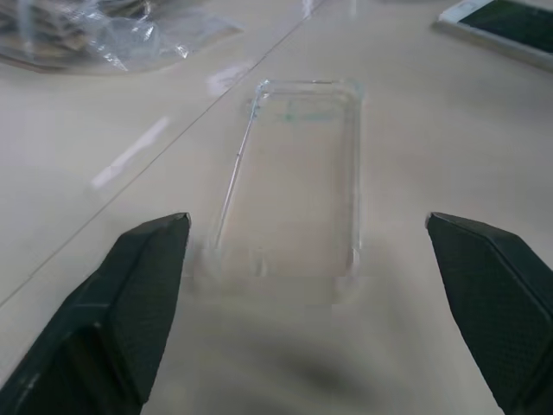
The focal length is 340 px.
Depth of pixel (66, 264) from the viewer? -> Roughly 13.5 centimetres
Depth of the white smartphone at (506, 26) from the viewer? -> Roughly 22.0 centimetres
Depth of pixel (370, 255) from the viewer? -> Roughly 12.7 centimetres
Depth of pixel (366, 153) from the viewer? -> Roughly 16.4 centimetres
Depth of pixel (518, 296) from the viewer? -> Roughly 6.2 centimetres
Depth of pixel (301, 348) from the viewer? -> Roughly 10.8 centimetres
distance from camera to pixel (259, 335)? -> Roughly 11.0 centimetres
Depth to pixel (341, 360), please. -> Roughly 10.4 centimetres
